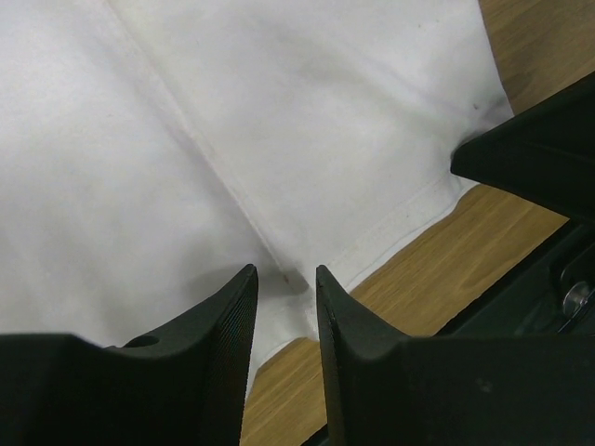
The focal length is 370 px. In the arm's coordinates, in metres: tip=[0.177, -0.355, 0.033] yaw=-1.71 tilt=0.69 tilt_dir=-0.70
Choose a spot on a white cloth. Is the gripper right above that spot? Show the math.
White cloth: at (189, 141)
Where the gripper would land: (269, 257)
Offset right in the image ≈ -0.032 m
Offset up in the image ≈ 0.053 m
Image right, in the arm's axes = (cos(yaw), sin(yaw)) = (cos(-1.71), sin(-1.71)) = (-0.139, -0.990)
Image up, in the arm's axes = (-sin(yaw), cos(yaw)) = (0.990, -0.139)
Move = offset right × image right + offset up × image up = -0.032 × (-0.139, -0.990) + 0.053 × (0.990, -0.139) = (0.057, 0.024) m
Goal = tip + move = (0.177, -0.355) + (0.057, 0.024) = (0.234, -0.331) m
Length of the move = √(0.057² + 0.024²) = 0.062 m
Lined up (within 0.02 m)? 0.062 ≥ 0.02, so no
